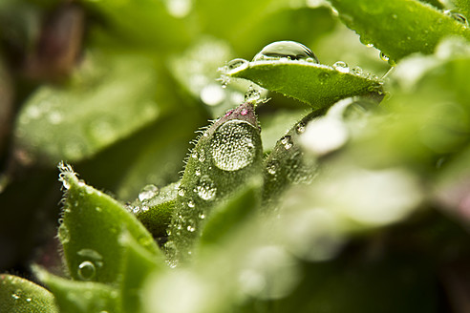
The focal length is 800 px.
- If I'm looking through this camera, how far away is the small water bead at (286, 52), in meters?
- I'd estimate 0.061 meters.
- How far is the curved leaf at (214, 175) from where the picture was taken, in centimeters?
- 5.4 centimeters, roughly.
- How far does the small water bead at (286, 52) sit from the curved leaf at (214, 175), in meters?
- I'd say 0.012 meters.
